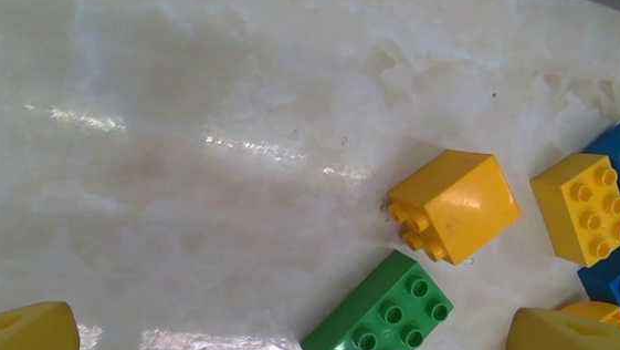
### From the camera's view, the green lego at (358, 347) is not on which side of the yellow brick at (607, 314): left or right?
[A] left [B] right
B

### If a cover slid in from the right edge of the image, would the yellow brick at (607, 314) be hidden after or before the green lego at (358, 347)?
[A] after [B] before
B

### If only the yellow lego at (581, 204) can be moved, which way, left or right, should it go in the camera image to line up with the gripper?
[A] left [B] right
A

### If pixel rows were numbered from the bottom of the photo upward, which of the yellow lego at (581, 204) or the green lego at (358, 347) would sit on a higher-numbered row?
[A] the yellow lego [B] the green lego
A

